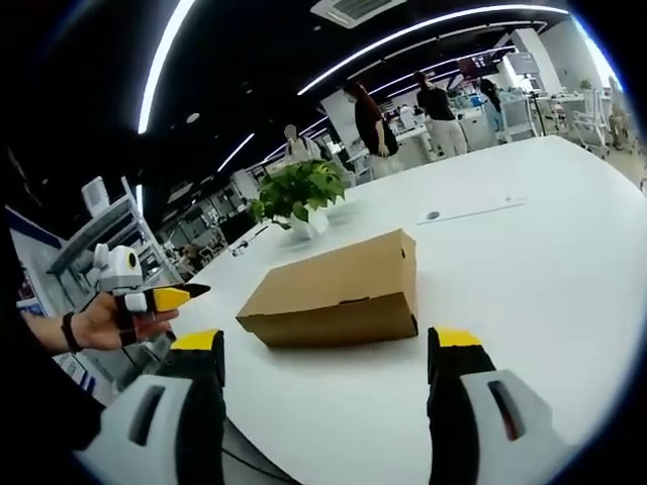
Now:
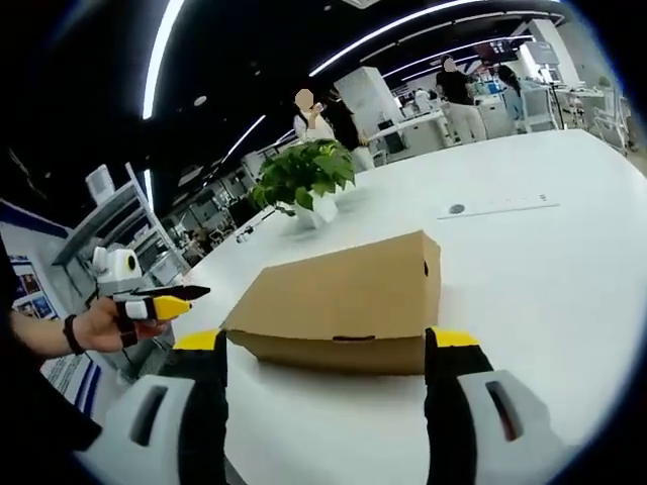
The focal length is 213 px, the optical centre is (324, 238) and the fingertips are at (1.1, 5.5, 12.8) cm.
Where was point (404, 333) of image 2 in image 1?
[391, 293]
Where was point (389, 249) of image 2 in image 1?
[376, 243]
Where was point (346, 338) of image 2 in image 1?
[348, 301]
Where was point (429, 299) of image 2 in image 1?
[405, 274]
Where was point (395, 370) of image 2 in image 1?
[389, 334]
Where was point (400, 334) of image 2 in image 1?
[388, 294]
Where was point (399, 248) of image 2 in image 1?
[383, 242]
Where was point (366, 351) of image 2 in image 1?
[363, 314]
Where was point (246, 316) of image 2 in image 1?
[261, 304]
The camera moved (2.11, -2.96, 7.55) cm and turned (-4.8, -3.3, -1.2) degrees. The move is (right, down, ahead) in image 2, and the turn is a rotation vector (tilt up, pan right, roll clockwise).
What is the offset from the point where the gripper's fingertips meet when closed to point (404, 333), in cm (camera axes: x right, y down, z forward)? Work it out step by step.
Same point in image 1: (391, 293)
Lens distortion: too large to triangulate
Estimated depth ≈ 14.1 cm
Right of the camera ≈ 6.1 cm
Down from the camera ≈ 7.2 cm
Offset = (right, down, depth) − fingertips = (6.1, 7.2, 14.1) − (1.1, 5.5, 12.8) = (5.0, 1.7, 1.3) cm
Between the fingers? maybe
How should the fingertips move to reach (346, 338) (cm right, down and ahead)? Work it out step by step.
Same point in image 1: (348, 301)
Lens distortion: too large to triangulate
Estimated depth ≈ 16.6 cm
Right of the camera ≈ 1.9 cm
Down from the camera ≈ 8.5 cm
Offset = (right, down, depth) − fingertips = (1.9, 8.5, 16.6) − (1.1, 5.5, 12.8) = (0.8, 3.0, 3.8) cm
Between the fingers? no
